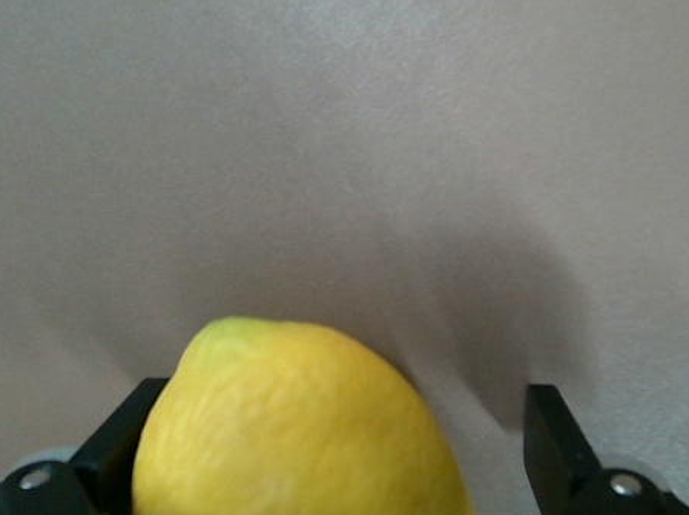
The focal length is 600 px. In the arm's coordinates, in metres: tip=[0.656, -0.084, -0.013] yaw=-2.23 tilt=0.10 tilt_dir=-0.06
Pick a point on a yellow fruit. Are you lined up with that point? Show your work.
Yellow fruit: at (299, 442)
Going straight down, the gripper lands at: (351, 412)
Error right in the image ≈ -0.003 m
Error up in the image ≈ 0.014 m (measured parallel to the ground, though from here the point appears below the landing spot)
Image right, in the arm's axes = (cos(yaw), sin(yaw)) = (cos(-2.23), sin(-2.23)) = (-0.612, -0.790)
Image up, in the arm's axes = (-sin(yaw), cos(yaw)) = (0.790, -0.612)
Move = error right * image right + error up * image up = -0.003 * (-0.612, -0.790) + 0.014 * (0.790, -0.612) = (0.013, -0.006) m
New position = tip + move = (0.656, -0.084) + (0.013, -0.006) = (0.669, -0.090) m
Length of the move = sqrt(0.013^2 + (-0.006)^2) = 0.014 m
Lined up (within 0.02 m)? 0.014 < 0.02, so yes
